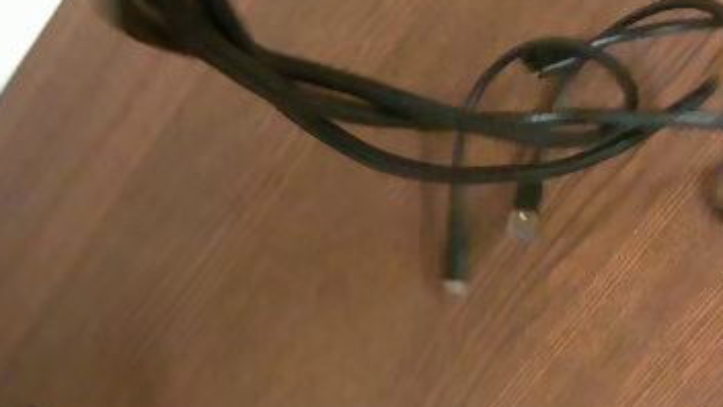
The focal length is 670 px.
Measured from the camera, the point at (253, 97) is 0.447 meters away.
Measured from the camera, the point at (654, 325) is 0.334 meters away.
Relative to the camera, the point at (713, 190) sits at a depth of 0.333 meters.
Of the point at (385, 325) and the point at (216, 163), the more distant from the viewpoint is the point at (216, 163).
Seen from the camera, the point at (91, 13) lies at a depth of 0.514 meters.
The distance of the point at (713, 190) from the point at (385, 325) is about 0.192 meters.
